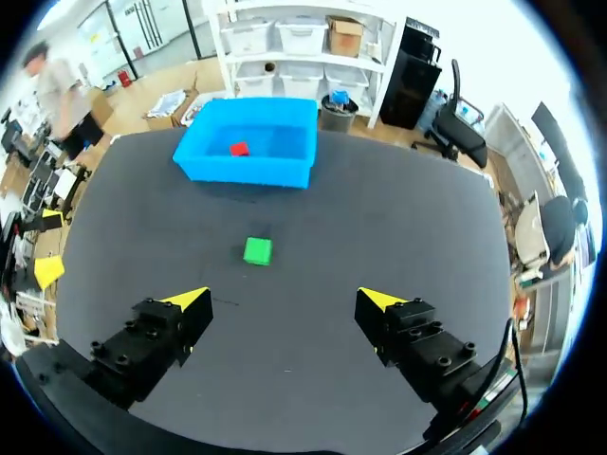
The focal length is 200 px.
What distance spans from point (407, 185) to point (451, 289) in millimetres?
209

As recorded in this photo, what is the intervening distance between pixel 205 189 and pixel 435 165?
478mm

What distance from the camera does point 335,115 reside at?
1.128m

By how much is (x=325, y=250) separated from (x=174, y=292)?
0.783ft

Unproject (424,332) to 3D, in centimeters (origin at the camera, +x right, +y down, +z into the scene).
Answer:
(5.4, 4.5, 5.9)

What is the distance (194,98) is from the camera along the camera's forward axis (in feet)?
4.402

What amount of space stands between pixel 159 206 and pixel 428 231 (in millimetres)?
485

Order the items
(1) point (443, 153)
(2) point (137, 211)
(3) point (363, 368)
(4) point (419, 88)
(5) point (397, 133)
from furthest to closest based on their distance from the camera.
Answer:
(5) point (397, 133), (1) point (443, 153), (4) point (419, 88), (2) point (137, 211), (3) point (363, 368)

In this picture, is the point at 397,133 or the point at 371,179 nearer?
the point at 371,179

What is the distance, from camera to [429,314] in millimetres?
66

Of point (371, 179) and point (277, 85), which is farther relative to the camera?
point (277, 85)

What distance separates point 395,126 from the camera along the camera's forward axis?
142.1 cm

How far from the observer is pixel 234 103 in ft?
1.101

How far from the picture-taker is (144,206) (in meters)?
0.315

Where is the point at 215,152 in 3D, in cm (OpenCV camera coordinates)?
(-15.2, -13.8, 36.1)

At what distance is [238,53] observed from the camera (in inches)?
36.54

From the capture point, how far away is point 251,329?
239 millimetres
